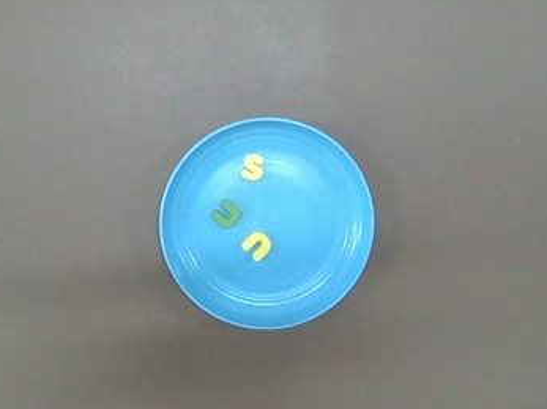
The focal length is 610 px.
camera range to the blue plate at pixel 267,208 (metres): 0.58
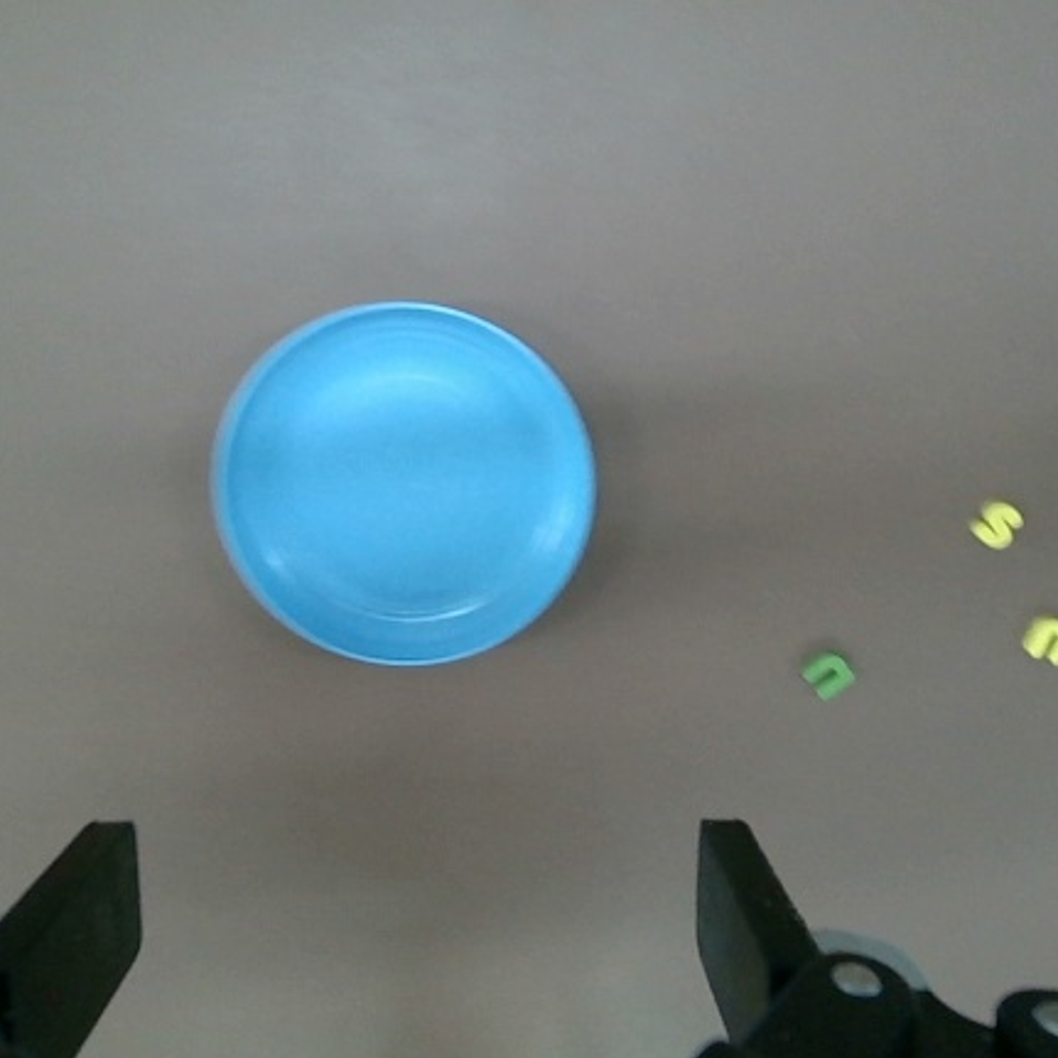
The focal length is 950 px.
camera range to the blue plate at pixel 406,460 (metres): 0.52
